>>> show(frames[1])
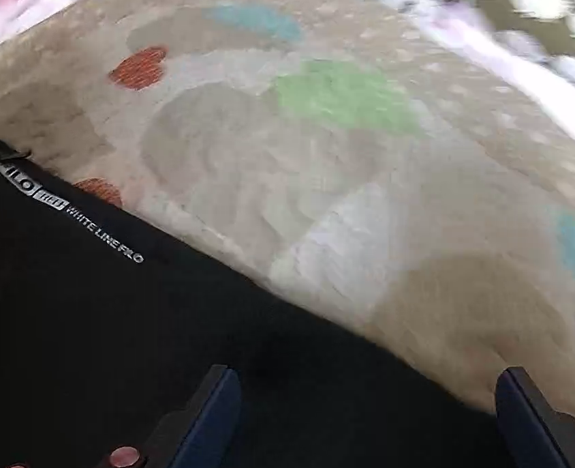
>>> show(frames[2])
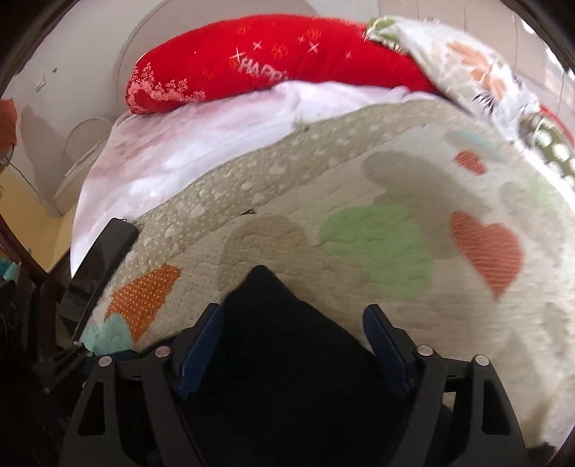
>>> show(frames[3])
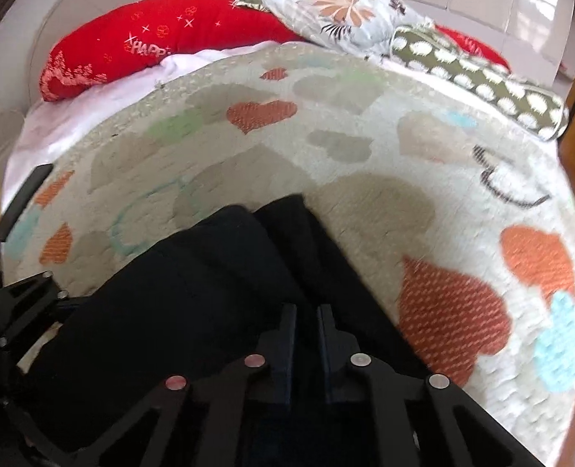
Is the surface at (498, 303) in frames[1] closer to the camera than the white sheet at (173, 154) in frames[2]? yep
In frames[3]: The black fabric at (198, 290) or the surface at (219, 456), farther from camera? the black fabric at (198, 290)
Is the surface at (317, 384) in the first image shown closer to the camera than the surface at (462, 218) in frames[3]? yep
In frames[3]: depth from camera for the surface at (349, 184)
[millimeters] roughly 213 mm
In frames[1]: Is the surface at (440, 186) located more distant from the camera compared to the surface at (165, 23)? nope
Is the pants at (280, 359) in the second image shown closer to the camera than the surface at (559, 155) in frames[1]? yep
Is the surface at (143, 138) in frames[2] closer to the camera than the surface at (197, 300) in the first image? nope
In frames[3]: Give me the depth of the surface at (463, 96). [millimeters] roughly 356 mm
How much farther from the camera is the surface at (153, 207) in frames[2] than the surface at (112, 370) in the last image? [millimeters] 139 mm
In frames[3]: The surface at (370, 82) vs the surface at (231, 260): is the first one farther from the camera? yep
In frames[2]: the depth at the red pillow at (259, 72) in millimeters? roughly 410 mm
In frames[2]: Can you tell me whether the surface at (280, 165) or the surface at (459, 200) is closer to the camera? the surface at (459, 200)
